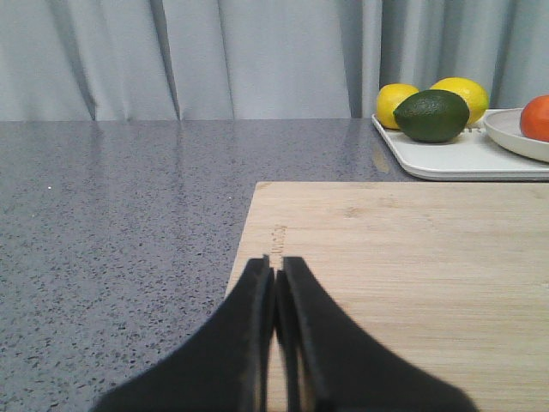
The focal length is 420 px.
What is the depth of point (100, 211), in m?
0.374
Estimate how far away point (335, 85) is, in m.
0.663
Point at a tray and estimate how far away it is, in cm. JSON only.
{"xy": [473, 158], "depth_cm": 47.8}
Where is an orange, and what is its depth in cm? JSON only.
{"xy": [534, 116], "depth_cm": 48.5}
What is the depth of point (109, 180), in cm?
44.6
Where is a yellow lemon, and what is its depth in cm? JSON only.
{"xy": [391, 94], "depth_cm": 57.5}
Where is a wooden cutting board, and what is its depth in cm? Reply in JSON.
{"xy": [437, 266], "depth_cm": 25.4}
